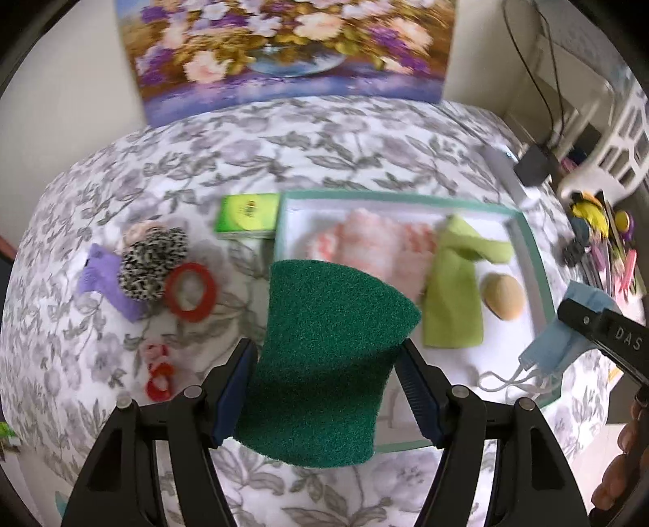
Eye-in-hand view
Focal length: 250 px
Can you tell how much farther the camera is from point [521, 393] than from point [219, 394], in inches? Reply in plain English.
Taking point [219, 394] as the reference, point [521, 393] is farther away by 4.3 in.
What depth would a depth sensor at the camera report for point [402, 85], in inches? Reply in plain English.
Seen from the camera, point [402, 85] lies at a depth of 13.5 in.
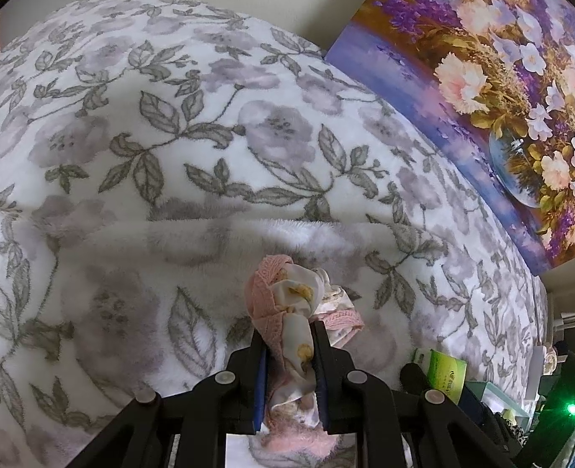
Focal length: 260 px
Can you tell how much farther the camera is from point [136, 185] than from point [120, 342], in inches? Reply in plain English.
Taking point [120, 342] as the reference, point [136, 185] is farther away by 1.3 in.
What depth would a depth sensor at the camera report for point [243, 53], in inches? Reply in plain English.
Seen from the camera, point [243, 53] lies at a depth of 8.7 in.
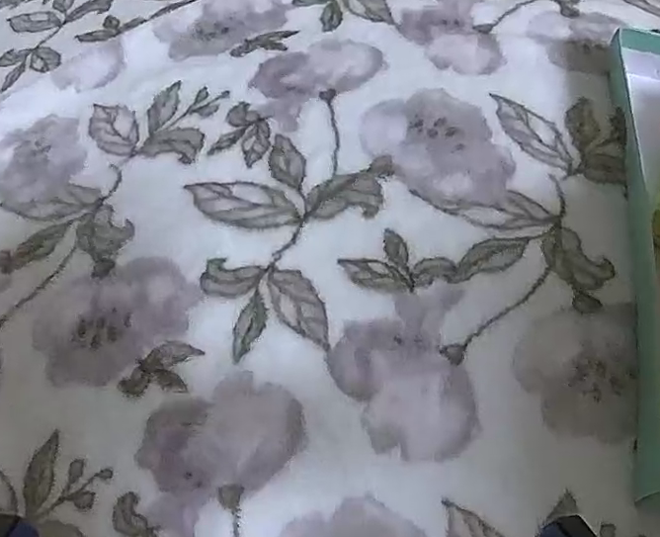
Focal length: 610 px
Can you tell how much farther the camera is from point [16, 168] than from point [593, 496], in inches? Reply in plain English.
Taking point [593, 496] as the reference, point [16, 168] is farther away by 4.3 in.
What depth would a depth sensor at the camera report for point [654, 20], in inches? Reply in plain English.
Seen from the camera, point [654, 20] lies at a depth of 12.6 in.
